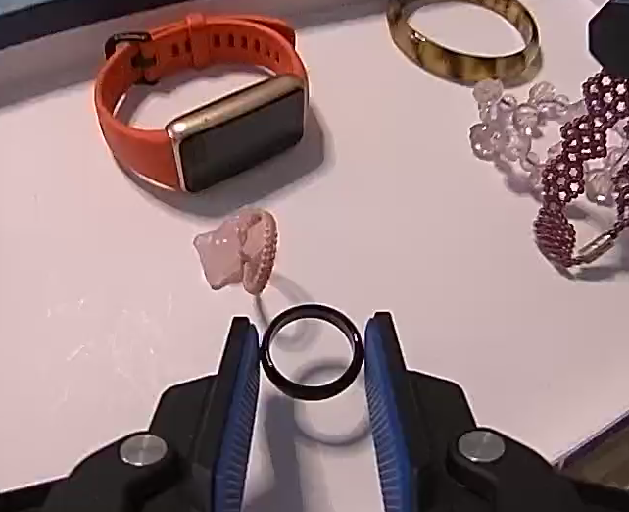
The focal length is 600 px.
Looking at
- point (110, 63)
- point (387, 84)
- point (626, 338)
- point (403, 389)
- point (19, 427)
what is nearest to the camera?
point (403, 389)

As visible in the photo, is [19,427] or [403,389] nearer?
[403,389]

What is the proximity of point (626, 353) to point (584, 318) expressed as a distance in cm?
1.7

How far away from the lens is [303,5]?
0.216 meters

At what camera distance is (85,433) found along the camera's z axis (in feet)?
0.442

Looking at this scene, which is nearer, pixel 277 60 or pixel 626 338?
pixel 626 338

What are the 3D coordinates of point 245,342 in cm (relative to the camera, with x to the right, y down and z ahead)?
(-1.3, 1.7, 11.4)

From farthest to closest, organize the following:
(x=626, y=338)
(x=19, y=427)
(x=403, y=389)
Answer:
(x=626, y=338), (x=19, y=427), (x=403, y=389)

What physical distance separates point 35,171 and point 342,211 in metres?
0.097

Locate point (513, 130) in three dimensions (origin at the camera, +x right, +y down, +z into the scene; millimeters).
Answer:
(68, -41, 193)

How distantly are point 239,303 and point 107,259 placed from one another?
0.129 feet

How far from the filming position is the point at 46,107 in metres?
0.190

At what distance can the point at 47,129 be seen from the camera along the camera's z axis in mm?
184

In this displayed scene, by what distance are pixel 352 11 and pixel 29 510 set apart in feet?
0.684

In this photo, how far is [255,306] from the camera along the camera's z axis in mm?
157

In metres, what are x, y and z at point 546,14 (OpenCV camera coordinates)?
(0.105, -0.106, 0.241)

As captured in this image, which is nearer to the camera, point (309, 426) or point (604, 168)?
point (309, 426)

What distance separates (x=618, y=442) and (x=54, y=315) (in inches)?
6.05

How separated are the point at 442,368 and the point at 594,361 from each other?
45 millimetres

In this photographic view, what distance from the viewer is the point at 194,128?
155 millimetres

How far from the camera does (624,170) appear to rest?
0.158 m

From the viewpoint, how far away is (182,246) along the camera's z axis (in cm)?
16.5

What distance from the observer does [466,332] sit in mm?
157
